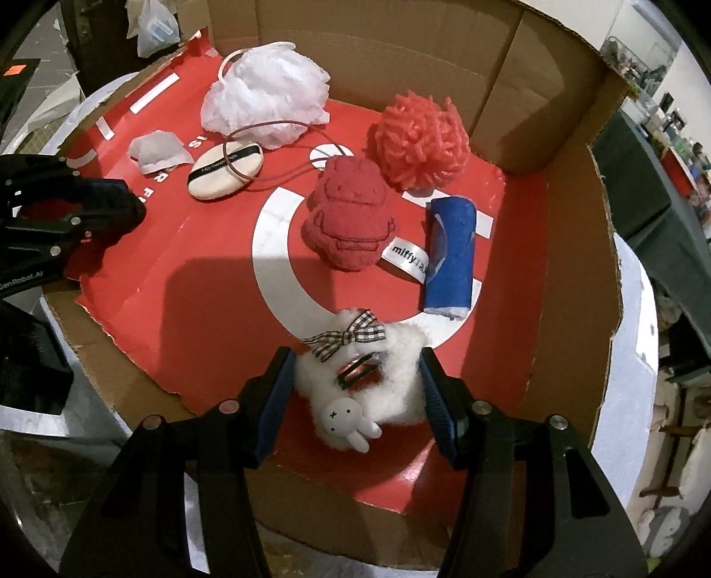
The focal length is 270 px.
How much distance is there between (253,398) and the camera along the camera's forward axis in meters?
0.080

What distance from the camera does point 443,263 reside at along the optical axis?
13.7cm

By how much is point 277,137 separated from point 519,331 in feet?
0.619

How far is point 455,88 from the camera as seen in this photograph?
0.156 metres

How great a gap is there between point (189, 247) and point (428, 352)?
5.59 inches

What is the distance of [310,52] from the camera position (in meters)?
0.173

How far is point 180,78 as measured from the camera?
17.3cm

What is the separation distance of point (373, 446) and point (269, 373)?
0.061 m

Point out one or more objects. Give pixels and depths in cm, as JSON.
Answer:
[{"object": "white fluffy bunny hair-clip", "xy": [362, 387], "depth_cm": 10.4}, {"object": "red-lined cardboard box", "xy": [213, 285], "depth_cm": 13.4}]

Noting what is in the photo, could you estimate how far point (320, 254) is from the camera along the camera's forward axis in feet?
0.485

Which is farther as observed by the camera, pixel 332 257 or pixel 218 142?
pixel 218 142

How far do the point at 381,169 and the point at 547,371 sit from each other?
5.93 inches

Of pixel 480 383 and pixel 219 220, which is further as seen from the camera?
pixel 219 220

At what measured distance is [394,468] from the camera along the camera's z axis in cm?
10.7

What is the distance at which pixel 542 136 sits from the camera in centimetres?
14.8

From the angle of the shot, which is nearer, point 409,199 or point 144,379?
point 144,379

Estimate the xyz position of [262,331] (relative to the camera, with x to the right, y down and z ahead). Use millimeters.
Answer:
(-45, 23, 129)

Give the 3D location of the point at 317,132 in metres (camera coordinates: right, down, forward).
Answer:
(-0.028, -0.117, 0.188)
